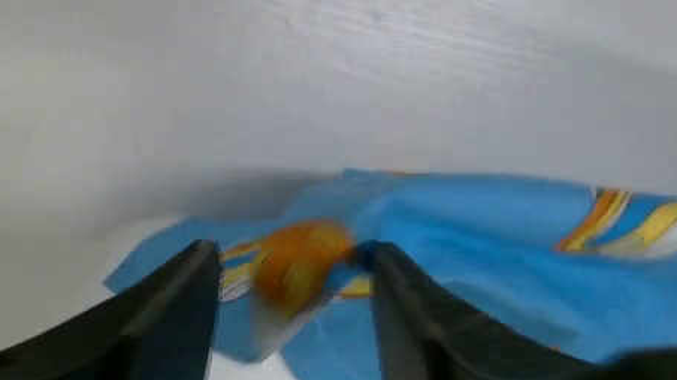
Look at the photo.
How far must the end effector move forward until its tips are level with the blue cloth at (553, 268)? Report lengths in cm. Use a full sentence.
The blue cloth lies ahead of the gripper tips, along the gripper axis, by 5.8cm.
Left or right of the claw is the blue cloth? Use a full sentence.
Horizontally, the blue cloth is offset from the gripper to the right.
